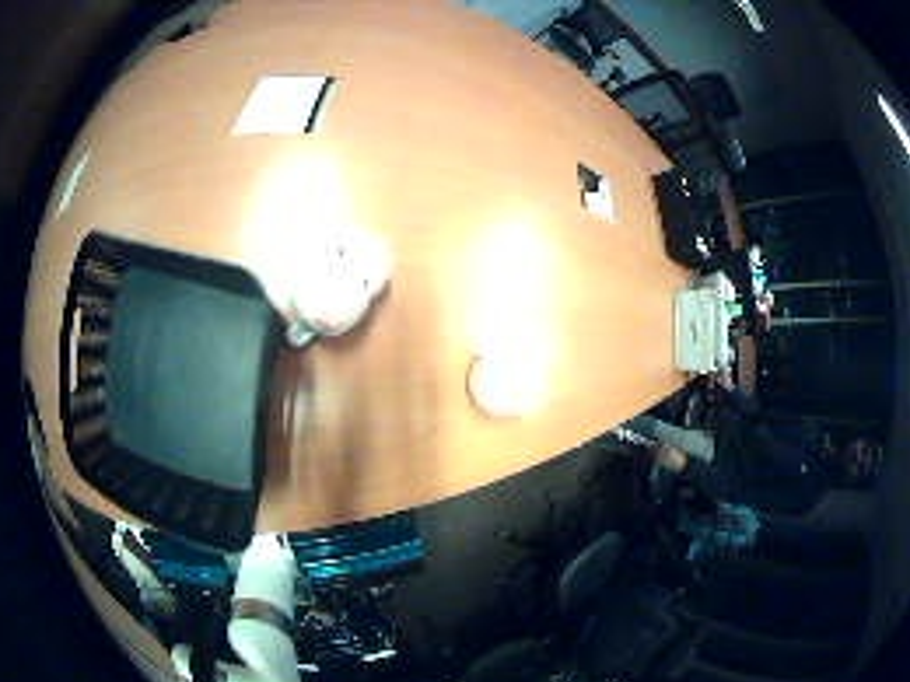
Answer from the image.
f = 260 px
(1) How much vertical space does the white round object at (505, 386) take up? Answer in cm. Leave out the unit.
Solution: 11.3
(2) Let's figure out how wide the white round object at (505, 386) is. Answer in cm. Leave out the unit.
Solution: 11.1
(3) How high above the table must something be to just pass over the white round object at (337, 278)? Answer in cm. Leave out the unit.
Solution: 8.9
